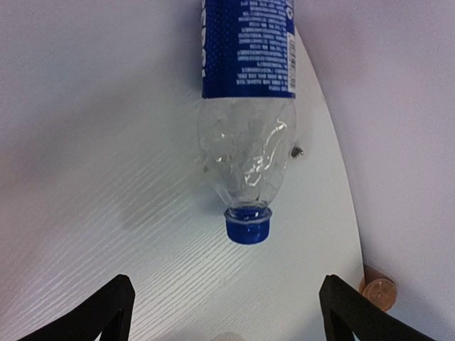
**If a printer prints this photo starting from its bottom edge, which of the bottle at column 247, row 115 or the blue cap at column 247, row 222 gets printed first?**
The blue cap

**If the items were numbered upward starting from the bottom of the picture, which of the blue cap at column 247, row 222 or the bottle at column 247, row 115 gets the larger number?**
The bottle

